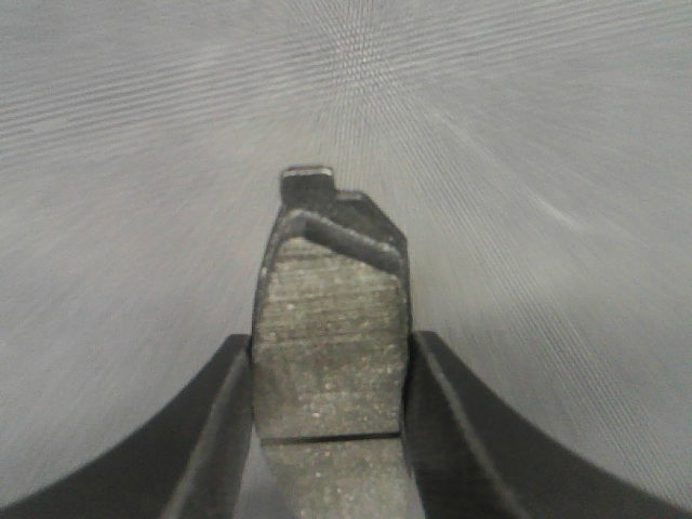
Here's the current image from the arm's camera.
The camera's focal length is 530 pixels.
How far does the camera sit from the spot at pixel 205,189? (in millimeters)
172
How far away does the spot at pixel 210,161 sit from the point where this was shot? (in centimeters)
17.2
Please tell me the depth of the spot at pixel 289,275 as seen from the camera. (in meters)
0.104
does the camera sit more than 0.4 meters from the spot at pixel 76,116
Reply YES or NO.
NO
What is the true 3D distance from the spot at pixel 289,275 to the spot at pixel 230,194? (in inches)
2.9
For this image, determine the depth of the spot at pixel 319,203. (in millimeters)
103
